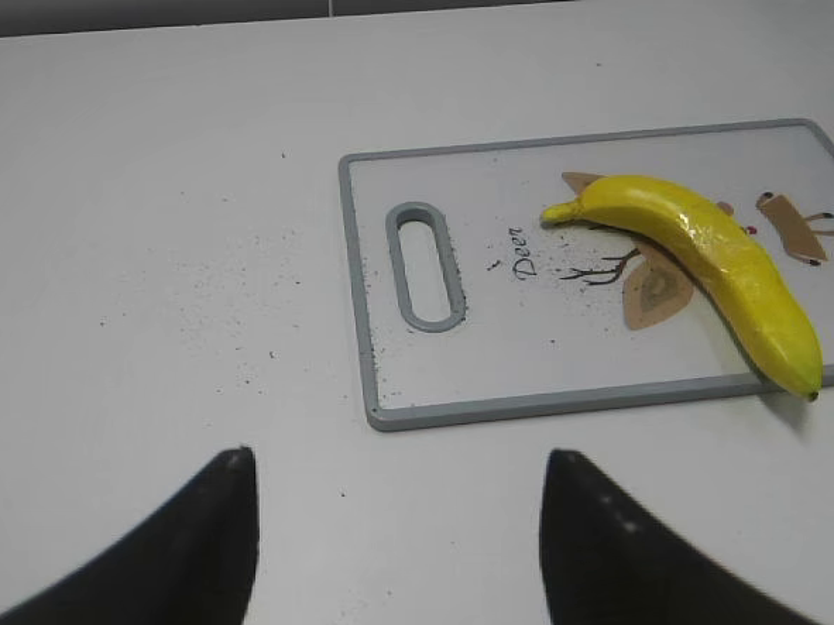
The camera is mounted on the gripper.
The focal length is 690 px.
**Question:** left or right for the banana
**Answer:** right

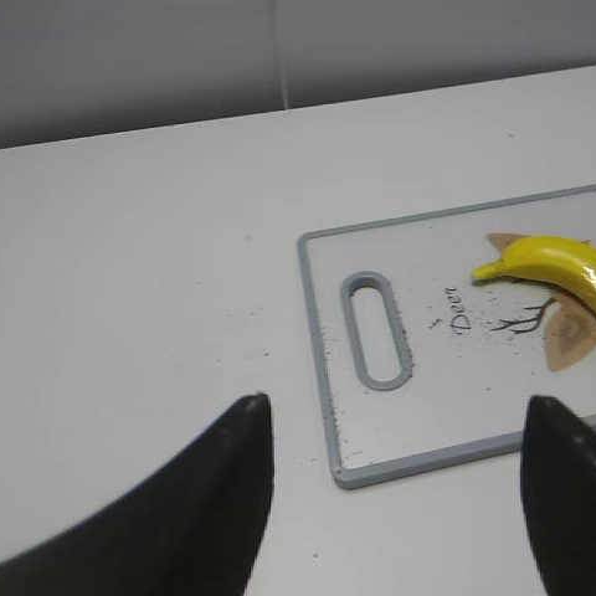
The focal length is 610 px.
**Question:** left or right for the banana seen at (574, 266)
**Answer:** right

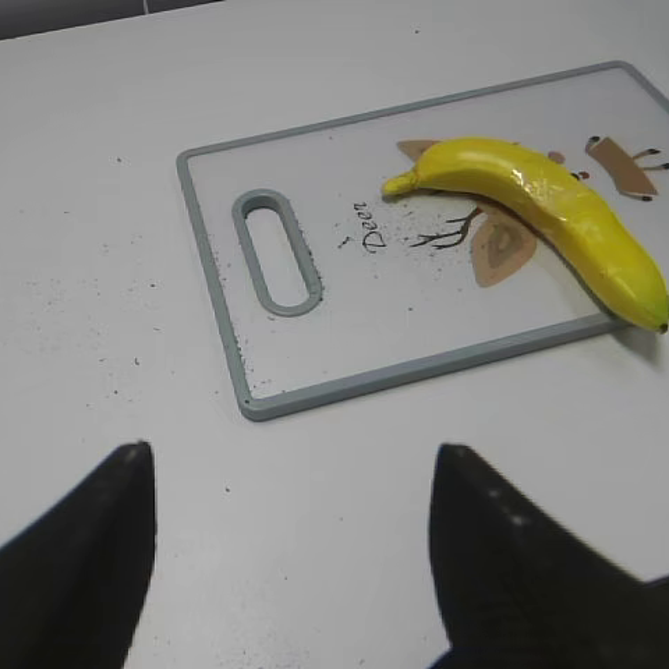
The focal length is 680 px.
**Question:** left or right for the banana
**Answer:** right

